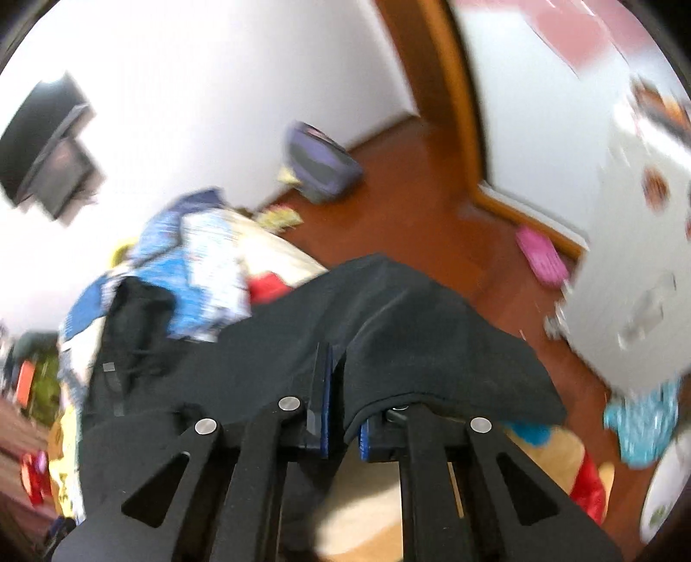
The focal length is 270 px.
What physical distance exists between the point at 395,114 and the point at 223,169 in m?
1.213

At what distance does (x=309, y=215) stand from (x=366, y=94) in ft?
3.033

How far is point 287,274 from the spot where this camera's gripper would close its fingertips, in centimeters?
35.9

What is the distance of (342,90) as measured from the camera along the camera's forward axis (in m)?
1.310

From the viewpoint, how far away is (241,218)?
2.189ft

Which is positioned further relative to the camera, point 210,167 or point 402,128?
point 402,128

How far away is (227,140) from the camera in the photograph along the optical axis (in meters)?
1.192

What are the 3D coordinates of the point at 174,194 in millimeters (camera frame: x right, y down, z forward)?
(-890, -500, 1199)

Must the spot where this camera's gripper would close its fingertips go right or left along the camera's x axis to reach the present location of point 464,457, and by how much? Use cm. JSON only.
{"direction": "right", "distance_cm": 3.6}

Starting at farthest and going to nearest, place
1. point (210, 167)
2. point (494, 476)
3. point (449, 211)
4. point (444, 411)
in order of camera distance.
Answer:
1. point (210, 167)
2. point (449, 211)
3. point (444, 411)
4. point (494, 476)

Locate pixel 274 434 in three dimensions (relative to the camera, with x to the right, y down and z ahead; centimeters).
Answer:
(-1.7, 4.1, 6.4)

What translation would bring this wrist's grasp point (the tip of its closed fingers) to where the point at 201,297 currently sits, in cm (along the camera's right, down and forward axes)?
(-25.3, -1.5, 31.9)

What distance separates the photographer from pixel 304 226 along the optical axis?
4.278 feet

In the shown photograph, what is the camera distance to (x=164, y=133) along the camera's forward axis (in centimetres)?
98.4

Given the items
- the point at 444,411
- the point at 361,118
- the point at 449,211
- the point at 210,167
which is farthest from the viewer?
the point at 361,118

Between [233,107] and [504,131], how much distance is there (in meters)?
1.259

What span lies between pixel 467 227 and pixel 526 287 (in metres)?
0.333

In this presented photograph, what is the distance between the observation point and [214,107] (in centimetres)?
104.5

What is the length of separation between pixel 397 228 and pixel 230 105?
1075 millimetres

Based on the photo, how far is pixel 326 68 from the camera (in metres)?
1.180

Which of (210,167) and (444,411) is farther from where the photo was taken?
(210,167)

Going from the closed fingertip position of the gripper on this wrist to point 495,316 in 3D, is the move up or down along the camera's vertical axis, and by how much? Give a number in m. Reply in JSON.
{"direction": "down", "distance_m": 0.052}

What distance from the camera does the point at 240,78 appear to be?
101.1 cm

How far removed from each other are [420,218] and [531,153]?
21.02 inches

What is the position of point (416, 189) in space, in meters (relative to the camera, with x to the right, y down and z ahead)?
(0.368, -0.447, 1.144)

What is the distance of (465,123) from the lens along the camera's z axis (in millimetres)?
660
